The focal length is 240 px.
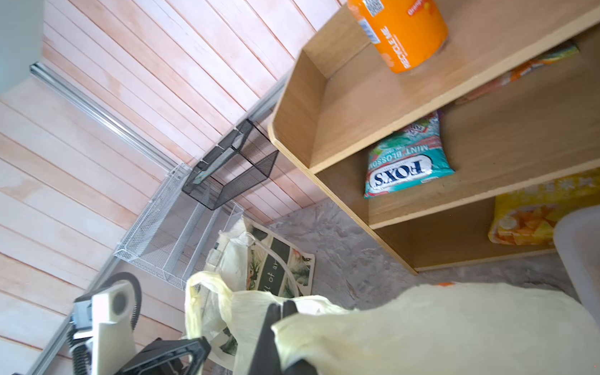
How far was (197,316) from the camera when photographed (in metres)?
0.24

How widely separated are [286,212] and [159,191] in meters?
0.48

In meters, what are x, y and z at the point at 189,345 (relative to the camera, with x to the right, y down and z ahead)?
(-0.108, 0.142, 0.229)

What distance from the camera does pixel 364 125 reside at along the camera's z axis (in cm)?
30.4

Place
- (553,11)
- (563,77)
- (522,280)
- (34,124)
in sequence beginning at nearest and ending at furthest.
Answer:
(553,11)
(563,77)
(522,280)
(34,124)

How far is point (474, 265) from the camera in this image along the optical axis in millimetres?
442

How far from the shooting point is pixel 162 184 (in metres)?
0.82

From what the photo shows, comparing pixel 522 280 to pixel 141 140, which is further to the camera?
pixel 141 140

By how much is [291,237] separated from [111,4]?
2.617 ft

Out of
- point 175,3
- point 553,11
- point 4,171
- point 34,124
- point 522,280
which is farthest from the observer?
point 34,124

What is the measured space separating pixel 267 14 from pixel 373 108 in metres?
0.35

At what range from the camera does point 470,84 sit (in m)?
0.23

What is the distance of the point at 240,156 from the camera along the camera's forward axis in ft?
2.69

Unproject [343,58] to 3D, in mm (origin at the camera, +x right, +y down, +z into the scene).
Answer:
(82, -235, 465)

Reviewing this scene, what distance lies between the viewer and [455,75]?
24.1 centimetres

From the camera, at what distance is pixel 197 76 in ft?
2.09

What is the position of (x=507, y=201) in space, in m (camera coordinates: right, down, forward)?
(0.333, 0.020, 0.423)

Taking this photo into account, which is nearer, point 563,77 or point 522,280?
point 563,77

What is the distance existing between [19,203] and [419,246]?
40.00 inches

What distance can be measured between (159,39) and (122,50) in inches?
5.50

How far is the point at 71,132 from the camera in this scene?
721 mm

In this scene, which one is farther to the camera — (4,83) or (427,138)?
(4,83)

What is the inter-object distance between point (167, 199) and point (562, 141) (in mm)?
887
